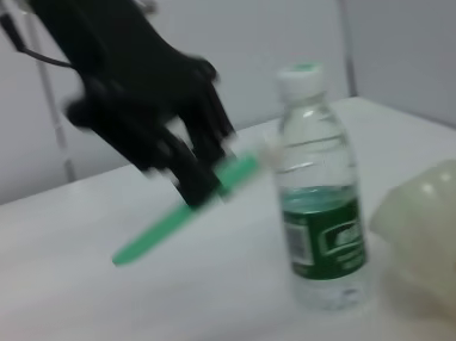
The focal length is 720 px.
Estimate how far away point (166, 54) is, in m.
0.40
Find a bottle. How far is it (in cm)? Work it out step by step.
Location: (315, 172)
Opposite edges: (302, 64), (333, 309)
Apparent span = √((333 − 302)² + (309 − 64)²) = 247 px
True span ≈ 18.0 cm
Distance from the camera = focal length × true span / apparent span = 720 × 18.0 / 247 = 52.5 cm
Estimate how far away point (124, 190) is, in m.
0.85
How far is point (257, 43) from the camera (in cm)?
97.6
